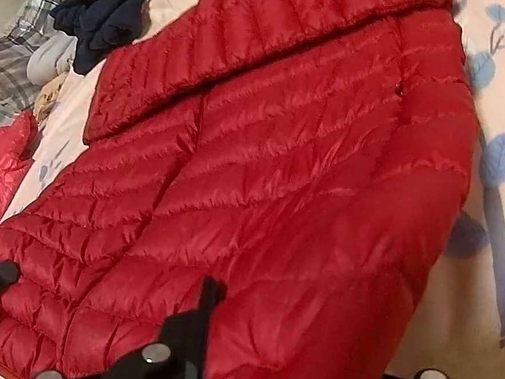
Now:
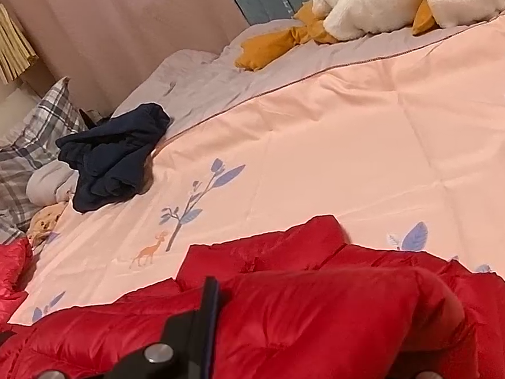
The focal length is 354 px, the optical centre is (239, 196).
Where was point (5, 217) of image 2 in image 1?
[9, 105]
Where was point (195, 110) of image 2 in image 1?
out of view
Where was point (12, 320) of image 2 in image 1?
[19, 193]
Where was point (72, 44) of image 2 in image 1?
out of view
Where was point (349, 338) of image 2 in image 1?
on the gripper
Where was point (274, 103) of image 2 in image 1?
out of view
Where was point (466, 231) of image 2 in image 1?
out of view
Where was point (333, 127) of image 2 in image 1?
out of view
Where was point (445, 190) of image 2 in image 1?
out of view
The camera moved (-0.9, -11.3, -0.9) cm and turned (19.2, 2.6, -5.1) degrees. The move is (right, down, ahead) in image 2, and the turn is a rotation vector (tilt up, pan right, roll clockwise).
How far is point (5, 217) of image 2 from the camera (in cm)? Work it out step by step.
Same point in image 1: (9, 105)
Lens distortion: too large to triangulate
Depth by eye ~ 100.3 cm
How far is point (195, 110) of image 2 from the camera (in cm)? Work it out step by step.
Same point in image 1: out of view, so can't triangulate
Depth by eye ~ 83.6 cm
